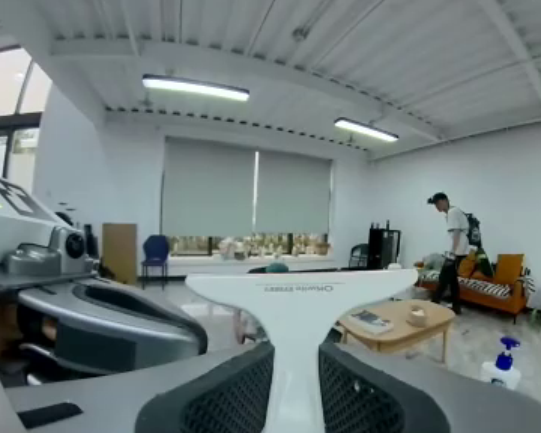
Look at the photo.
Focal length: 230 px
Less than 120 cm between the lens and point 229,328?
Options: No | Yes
No
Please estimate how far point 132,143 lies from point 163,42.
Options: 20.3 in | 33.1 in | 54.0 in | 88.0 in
88.0 in
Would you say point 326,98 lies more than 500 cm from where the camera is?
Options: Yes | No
No
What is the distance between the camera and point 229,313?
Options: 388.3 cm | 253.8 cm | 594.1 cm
253.8 cm
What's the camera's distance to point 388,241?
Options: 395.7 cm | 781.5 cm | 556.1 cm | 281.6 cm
395.7 cm
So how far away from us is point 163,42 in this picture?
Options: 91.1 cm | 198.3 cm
198.3 cm
